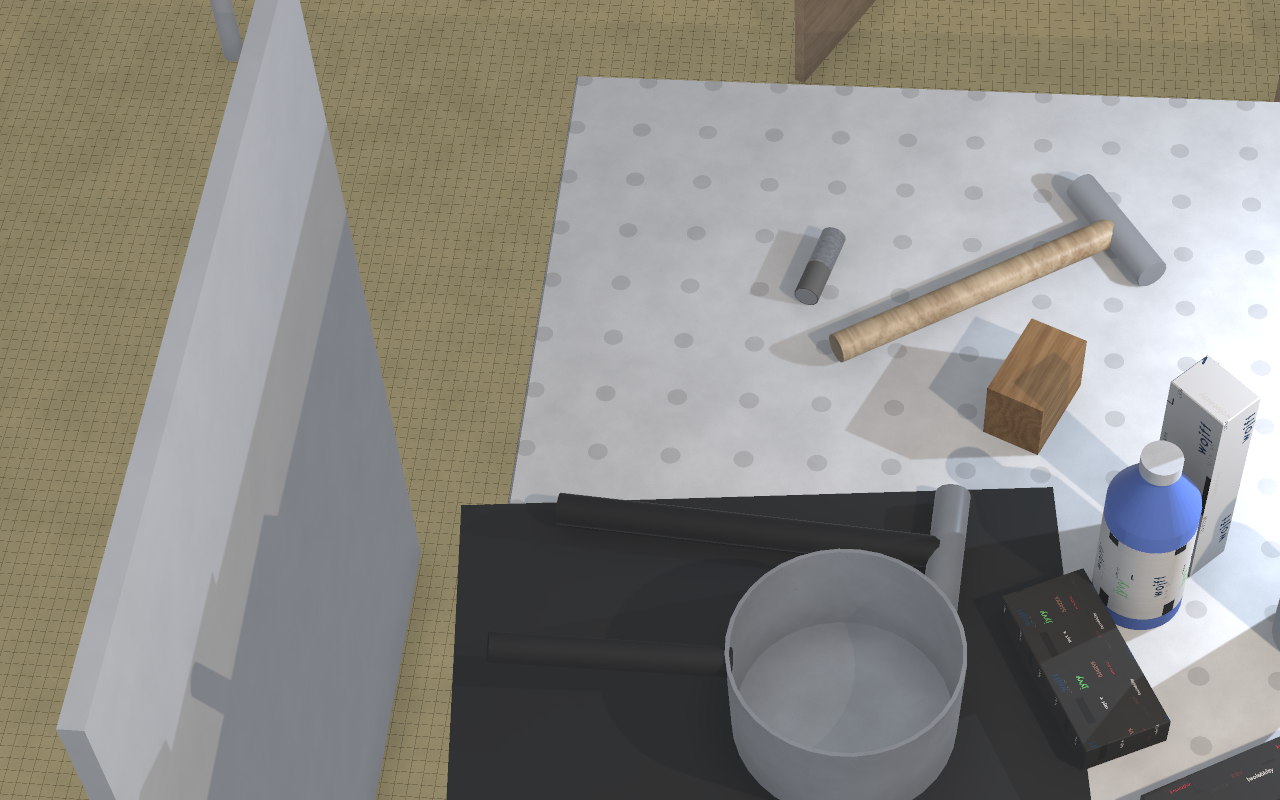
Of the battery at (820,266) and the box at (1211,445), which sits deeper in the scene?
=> the battery
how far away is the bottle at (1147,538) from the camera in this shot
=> 1.8 m
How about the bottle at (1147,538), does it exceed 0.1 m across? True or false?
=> false
